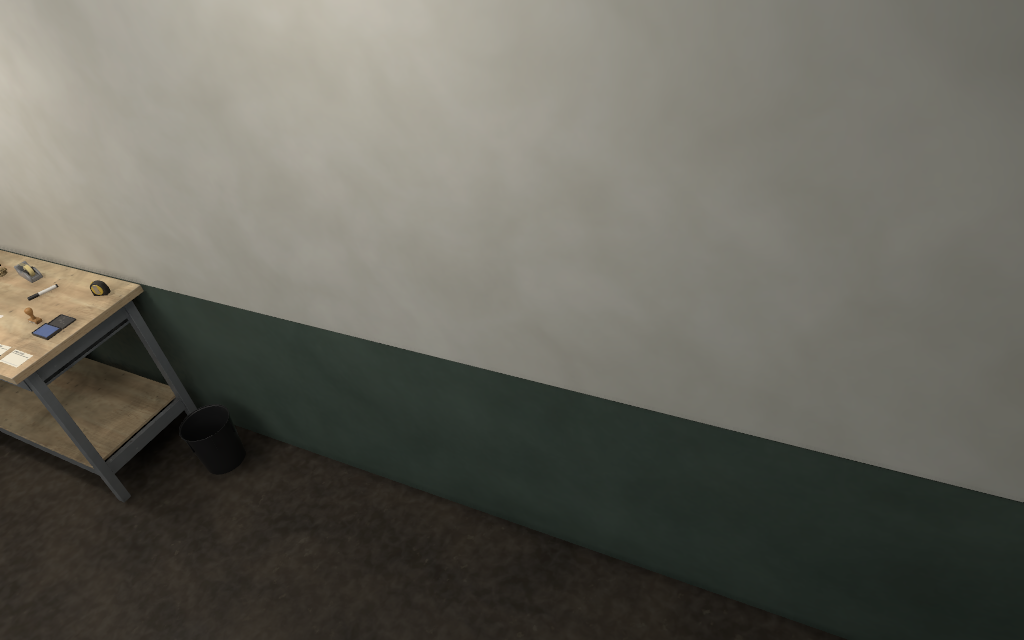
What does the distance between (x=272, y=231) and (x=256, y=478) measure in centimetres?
146.3

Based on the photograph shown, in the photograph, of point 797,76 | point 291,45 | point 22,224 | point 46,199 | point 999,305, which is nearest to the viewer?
point 797,76

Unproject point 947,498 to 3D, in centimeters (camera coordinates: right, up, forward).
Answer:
(114.7, -47.0, 190.0)

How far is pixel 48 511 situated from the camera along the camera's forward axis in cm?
352.0

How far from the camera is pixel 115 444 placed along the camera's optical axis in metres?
3.456

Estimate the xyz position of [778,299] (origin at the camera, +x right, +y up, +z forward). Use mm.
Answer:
(652, 50, 1766)

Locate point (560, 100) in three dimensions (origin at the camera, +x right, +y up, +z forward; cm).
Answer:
(11.5, 51.8, 170.4)

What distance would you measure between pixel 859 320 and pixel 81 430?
3539 mm

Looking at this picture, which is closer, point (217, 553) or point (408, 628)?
point (408, 628)

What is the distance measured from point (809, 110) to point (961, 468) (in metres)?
1.031

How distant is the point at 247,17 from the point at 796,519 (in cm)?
218.0

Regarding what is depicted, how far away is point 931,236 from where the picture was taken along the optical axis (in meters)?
1.497

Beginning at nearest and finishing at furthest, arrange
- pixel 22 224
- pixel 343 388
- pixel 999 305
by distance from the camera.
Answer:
pixel 999 305, pixel 343 388, pixel 22 224

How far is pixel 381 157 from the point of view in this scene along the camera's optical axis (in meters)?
2.093

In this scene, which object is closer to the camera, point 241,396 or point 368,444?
point 368,444

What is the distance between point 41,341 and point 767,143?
298.9 cm

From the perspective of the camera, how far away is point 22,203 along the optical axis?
3355 millimetres

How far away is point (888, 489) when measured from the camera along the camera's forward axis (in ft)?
6.480

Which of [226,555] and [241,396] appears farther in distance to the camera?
[241,396]

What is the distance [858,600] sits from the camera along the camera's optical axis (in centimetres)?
232.6

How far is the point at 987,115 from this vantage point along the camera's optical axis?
1314 millimetres

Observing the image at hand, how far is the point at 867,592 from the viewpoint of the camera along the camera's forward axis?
2282 millimetres

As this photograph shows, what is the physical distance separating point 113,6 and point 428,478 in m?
2.099
